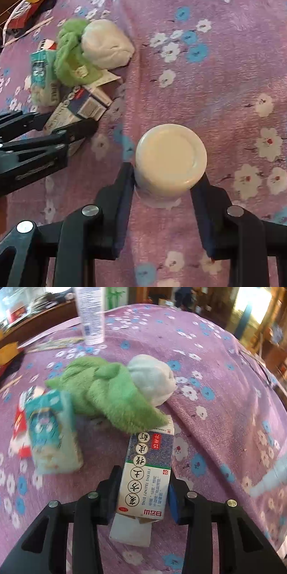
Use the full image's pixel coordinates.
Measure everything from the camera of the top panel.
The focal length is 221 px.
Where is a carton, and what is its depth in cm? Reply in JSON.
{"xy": [63, 116], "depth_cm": 22.2}
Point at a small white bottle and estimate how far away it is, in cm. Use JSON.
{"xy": [169, 157], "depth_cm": 9.8}
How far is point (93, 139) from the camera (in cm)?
23.3
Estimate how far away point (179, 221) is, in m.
0.165
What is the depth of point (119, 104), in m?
0.239
